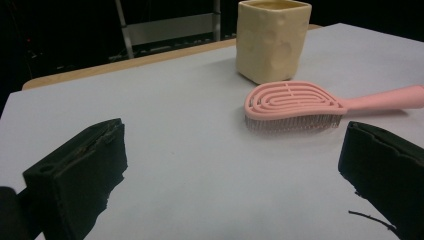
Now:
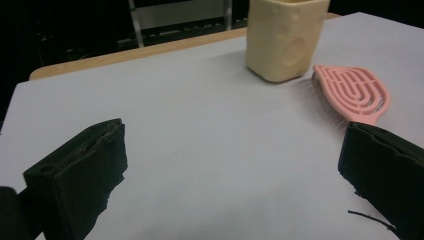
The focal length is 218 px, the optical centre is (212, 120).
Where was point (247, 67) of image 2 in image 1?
[238, 72]
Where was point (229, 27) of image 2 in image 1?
[218, 42]
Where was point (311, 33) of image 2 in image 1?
[296, 38]
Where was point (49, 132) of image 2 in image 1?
[44, 137]
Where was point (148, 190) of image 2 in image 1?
[146, 187]
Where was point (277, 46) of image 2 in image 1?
[266, 50]
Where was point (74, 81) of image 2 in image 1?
[68, 89]
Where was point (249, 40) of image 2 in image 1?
[238, 47]
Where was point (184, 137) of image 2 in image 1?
[180, 137]
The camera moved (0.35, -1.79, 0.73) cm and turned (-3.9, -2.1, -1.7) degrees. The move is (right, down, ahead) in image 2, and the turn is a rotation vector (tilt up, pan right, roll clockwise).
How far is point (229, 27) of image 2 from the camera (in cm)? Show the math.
Same point in image 1: (218, 42)
Lens distortion: small
With the camera's turn undone = (218, 42) rotated by (3.9, 2.1, 1.7) degrees = (229, 25)
Disparity in y = 25 - 27 = -2 px, too small to triangulate
Estimated depth ≈ 183.2 cm
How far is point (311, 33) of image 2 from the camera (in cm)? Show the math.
Same point in image 1: (296, 38)
Lens distortion: small
With the camera's turn undone = (296, 38) rotated by (3.9, 2.1, 1.7) degrees = (311, 22)
Disparity in y = 22 - 33 = -11 px
Pixels from centre = 22 - 120 = -98 px
Depth = (focal length × move down - pixels from centre × move ahead) / disparity = (218 × (-1.79) - (-98) × 0.73) / (-11) = (-390.22 - (-71.54)) / (-11) = -318.68 / (-11) = 29.0 cm
